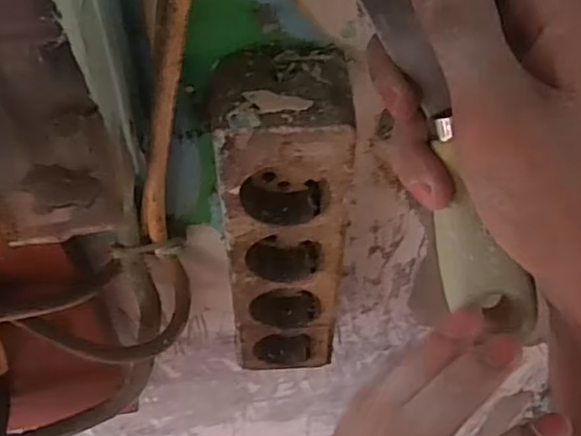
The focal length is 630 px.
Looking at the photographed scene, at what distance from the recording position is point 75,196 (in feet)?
0.589

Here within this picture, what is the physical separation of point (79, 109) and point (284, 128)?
0.250 feet

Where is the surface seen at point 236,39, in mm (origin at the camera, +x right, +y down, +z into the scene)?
(-21, -71, 251)

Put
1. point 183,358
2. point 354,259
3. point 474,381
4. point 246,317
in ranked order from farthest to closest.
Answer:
point 183,358
point 354,259
point 246,317
point 474,381

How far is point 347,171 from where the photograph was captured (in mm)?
249

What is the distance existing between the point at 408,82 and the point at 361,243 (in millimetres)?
166

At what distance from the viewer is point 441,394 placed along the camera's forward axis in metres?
0.198

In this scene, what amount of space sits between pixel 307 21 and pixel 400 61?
5.7cm

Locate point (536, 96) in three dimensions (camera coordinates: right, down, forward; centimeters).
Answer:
(6.8, -3.4, 17.6)

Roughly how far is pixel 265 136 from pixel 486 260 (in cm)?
9.0

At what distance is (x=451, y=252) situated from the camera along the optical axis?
21.7cm

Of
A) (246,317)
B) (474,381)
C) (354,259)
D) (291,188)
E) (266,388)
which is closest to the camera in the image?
(474,381)

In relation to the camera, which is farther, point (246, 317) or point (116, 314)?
point (116, 314)

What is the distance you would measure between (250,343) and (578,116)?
0.769 feet

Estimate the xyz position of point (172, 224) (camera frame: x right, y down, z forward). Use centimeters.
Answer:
(-6.1, 0.3, 32.5)

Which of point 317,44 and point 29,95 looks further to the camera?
point 317,44

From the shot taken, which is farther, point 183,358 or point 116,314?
point 183,358

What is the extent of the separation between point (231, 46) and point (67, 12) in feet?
0.317

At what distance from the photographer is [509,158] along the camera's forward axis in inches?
6.94

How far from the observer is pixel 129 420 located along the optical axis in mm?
520

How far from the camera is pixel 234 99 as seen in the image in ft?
0.778

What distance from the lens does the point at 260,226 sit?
0.277 m

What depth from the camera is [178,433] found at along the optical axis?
550 mm
